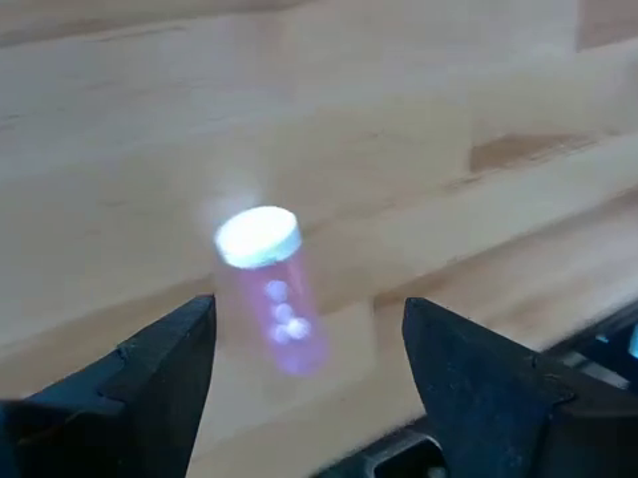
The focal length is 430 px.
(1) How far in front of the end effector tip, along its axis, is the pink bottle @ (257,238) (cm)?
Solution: 5.4 centimetres.
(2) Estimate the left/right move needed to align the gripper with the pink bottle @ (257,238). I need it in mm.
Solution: 18 millimetres left.
